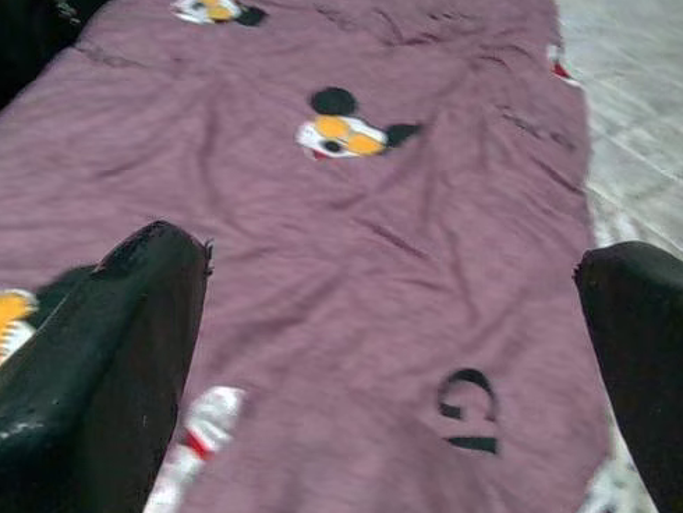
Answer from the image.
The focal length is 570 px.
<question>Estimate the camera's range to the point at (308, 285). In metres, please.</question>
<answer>Around 0.466 m</answer>
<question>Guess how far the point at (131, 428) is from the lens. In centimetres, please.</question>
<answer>Around 7.1 cm</answer>
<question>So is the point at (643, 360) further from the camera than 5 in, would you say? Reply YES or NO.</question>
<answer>NO</answer>
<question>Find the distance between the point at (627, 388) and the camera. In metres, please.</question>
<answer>Around 0.088 m</answer>
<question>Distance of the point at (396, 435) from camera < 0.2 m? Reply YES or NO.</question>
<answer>NO</answer>
